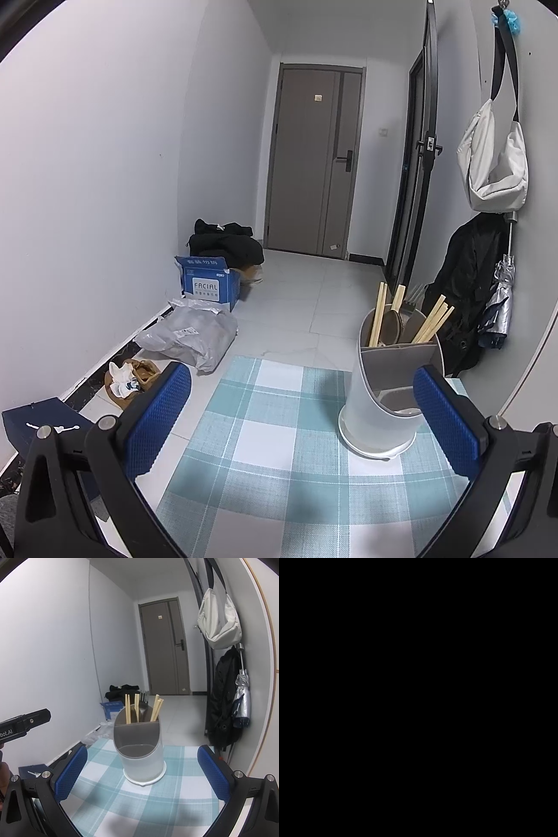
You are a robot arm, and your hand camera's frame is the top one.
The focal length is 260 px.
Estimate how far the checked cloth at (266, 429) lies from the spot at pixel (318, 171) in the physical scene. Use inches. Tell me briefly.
It comes to 97.5in.
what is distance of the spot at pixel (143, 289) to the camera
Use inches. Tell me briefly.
About 43.3in from the camera.
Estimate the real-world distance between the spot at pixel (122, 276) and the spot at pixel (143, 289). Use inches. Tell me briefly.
About 6.2in, straight-line.
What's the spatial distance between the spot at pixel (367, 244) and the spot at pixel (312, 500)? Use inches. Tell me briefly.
Roughly 100.2in in a straight line.
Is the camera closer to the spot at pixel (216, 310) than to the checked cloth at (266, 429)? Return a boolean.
False
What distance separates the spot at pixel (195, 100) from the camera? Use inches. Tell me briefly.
It's roughly 45.7in from the lens.
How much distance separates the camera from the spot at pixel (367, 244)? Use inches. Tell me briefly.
Its depth is about 100.0in.
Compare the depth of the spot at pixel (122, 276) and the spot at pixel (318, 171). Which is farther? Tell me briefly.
I think the spot at pixel (318, 171).
